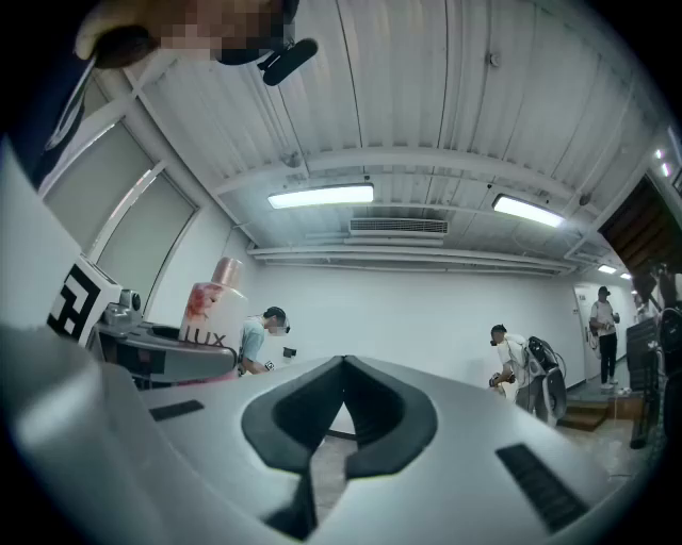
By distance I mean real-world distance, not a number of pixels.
(1) Tell me how far it is between the spot at column 441, row 237 and the spot at column 237, row 326.
Solution: Best guess: 2.43 m.
(2) I'd like the distance from the camera to the spot at column 322, row 160.
Solution: Looks like 1.35 m.
(3) What's the distance to the spot at column 361, row 311 from the camera position?
Solution: The spot at column 361, row 311 sits about 2.43 m away.
(4) What's the camera depth reading for the spot at column 345, row 155?
Solution: It's 1.31 m away.
